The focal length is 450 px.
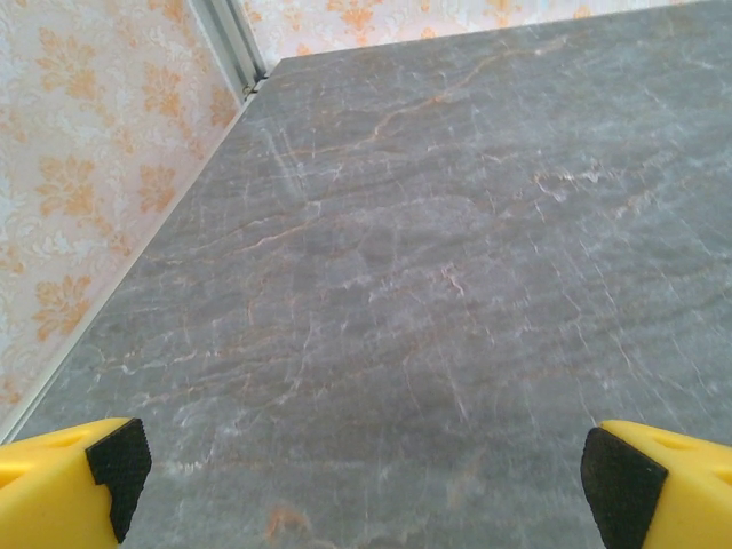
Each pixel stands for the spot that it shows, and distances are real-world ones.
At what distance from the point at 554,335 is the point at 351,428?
0.336 feet

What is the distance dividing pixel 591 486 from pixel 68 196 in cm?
39.7

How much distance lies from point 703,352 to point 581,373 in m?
0.05

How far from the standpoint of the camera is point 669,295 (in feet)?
0.68

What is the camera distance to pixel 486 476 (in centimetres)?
17.7

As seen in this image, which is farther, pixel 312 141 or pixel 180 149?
pixel 180 149

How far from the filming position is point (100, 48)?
37.1 cm

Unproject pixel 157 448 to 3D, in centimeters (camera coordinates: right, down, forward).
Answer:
(-10.0, 8.6, 22.1)

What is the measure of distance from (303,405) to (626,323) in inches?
6.07

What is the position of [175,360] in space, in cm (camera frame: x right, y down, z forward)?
(-10.5, 4.8, 25.5)

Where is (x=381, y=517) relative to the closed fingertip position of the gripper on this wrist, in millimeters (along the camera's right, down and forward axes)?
(7, 61, 83)

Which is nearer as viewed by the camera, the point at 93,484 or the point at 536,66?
the point at 93,484

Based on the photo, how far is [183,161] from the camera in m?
0.47

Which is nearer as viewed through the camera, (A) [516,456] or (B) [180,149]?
(A) [516,456]

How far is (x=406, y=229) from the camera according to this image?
0.28 m

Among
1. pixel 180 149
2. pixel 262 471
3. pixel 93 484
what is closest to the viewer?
pixel 93 484

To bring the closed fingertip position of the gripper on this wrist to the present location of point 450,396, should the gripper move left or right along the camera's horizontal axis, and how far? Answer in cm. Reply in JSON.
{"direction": "right", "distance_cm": 3.9}

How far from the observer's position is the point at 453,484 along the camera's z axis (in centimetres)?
17.8

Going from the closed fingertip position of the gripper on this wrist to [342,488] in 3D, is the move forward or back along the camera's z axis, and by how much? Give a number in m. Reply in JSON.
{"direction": "forward", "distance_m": 0.094}

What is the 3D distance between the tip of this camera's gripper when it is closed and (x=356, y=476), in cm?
10.8

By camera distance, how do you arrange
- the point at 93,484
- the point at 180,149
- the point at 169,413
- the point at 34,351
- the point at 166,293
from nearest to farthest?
the point at 93,484, the point at 169,413, the point at 166,293, the point at 34,351, the point at 180,149

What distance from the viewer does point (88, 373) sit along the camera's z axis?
265 mm

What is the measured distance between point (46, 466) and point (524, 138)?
1.015 feet

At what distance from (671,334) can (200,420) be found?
224mm

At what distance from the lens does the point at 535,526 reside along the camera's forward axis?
16.2 cm

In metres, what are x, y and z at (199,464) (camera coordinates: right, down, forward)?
(-0.075, 0.089, 0.210)

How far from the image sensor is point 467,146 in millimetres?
314
